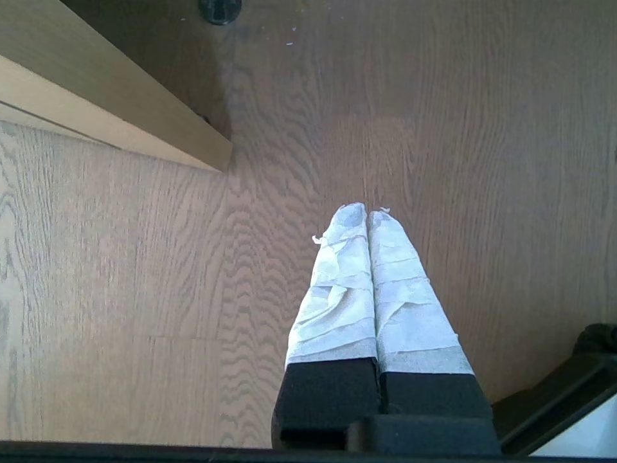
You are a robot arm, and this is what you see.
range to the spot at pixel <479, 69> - 58.9 cm
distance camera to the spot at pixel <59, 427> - 61.5 cm
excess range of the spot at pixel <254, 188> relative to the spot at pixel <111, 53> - 30.8 cm
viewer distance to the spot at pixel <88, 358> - 61.1 cm
